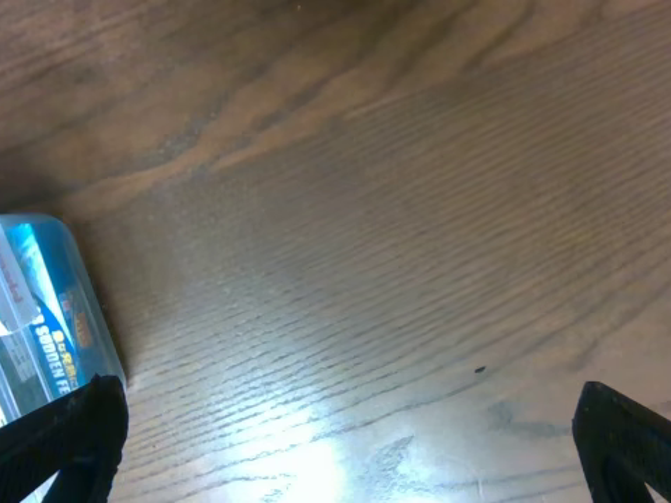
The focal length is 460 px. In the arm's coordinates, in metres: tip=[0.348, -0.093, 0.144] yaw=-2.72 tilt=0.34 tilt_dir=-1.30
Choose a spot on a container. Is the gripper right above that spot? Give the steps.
Container: pixel (10, 344)
Going straight down, the gripper lands at: (336, 285)
Gap right in the picture ≈ -0.143 m
Gap up in the picture ≈ -0.017 m
Picture right, in the arm's axes = (cos(yaw), sin(yaw)) = (cos(-2.72), sin(-2.72)) = (-0.912, -0.409)
Picture up, in the arm's axes = (-sin(yaw), cos(yaw)) = (0.409, -0.912)
Move = gap right * picture right + gap up * picture up = -0.143 * (-0.912, -0.409) + (-0.017) * (0.409, -0.912) = (0.123, 0.074) m
New position = tip + move = (0.348, -0.093) + (0.123, 0.074) = (0.471, -0.019) m
Length of the move = sqrt(0.123^2 + 0.074^2) = 0.144 m
Lined up (within 0.02 m)? 0.144 >= 0.02, so no
